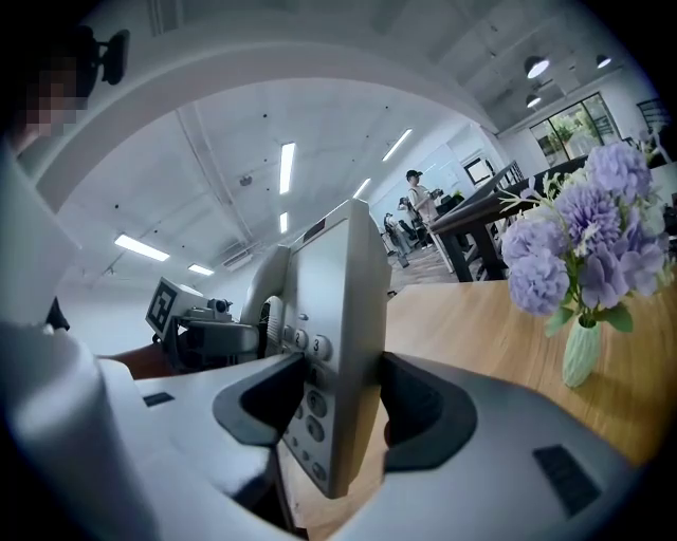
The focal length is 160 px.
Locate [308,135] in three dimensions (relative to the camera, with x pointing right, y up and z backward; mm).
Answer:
(-649, 2758, -2557)

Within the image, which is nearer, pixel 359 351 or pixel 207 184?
pixel 359 351

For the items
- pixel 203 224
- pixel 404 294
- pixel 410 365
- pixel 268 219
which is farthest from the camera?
pixel 268 219

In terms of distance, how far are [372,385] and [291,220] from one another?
18.771 ft

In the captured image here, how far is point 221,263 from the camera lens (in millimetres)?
4324

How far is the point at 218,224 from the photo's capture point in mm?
3235

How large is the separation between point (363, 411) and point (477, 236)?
662 mm

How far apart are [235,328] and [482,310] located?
572mm

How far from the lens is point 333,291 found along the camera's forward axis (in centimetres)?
8.7

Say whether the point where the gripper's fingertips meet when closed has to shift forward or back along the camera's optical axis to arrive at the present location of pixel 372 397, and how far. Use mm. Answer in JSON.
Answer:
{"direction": "back", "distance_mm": 27}

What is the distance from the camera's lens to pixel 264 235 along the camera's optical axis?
496.7cm

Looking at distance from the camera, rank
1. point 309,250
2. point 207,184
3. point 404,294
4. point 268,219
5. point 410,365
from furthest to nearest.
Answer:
1. point 268,219
2. point 207,184
3. point 404,294
4. point 309,250
5. point 410,365

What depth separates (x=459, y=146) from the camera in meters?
3.08

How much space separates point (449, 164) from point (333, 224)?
18.281 ft

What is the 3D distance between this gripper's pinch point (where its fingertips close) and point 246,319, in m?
0.09

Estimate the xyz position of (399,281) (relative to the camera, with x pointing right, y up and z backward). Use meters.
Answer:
(1.237, -0.157, -3.277)

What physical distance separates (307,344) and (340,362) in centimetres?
2.9

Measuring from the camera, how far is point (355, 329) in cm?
7.8

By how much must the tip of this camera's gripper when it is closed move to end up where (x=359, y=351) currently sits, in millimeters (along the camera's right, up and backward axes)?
(16, 13, 29)

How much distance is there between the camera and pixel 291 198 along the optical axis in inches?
165.84

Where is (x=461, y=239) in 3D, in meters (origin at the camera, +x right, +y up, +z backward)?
(1.532, 0.445, -1.726)

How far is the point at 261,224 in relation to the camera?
4.53 m

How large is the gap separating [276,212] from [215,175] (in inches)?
97.07

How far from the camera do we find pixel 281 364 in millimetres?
71

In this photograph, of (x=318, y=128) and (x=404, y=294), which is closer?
(x=404, y=294)

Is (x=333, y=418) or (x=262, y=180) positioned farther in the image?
(x=262, y=180)

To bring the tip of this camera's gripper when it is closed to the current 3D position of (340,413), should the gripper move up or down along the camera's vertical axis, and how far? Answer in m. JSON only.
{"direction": "down", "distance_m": 0.022}
